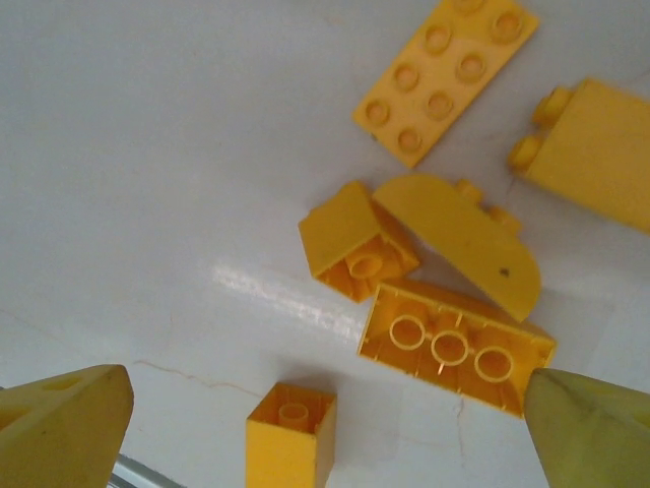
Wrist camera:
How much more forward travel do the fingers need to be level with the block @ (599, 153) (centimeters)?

4.4 centimeters

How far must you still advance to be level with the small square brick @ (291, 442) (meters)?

0.039 meters

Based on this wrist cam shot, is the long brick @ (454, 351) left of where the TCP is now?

no

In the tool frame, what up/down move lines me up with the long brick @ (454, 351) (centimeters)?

down by 3.0 centimeters

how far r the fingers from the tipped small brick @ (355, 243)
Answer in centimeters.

5.8 centimeters

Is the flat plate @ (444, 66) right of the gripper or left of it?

right

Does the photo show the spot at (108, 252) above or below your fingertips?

above

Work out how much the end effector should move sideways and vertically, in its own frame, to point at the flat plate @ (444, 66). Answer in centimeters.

right by 4.1 centimeters, up by 6.5 centimeters

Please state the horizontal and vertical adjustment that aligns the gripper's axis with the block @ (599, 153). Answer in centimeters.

right by 7.7 centimeters, up by 4.5 centimeters

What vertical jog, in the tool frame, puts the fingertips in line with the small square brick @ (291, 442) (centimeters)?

down by 7.3 centimeters

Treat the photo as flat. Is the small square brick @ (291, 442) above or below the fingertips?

below

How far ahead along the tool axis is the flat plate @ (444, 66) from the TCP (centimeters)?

8.6 centimeters

